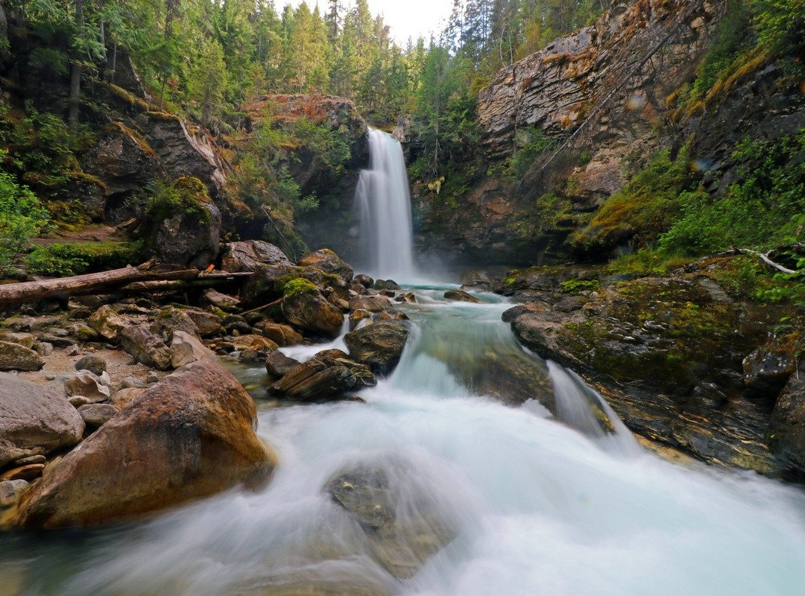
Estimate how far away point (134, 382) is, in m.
4.195
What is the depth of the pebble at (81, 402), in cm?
339.6
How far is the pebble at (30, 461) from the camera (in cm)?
263.7
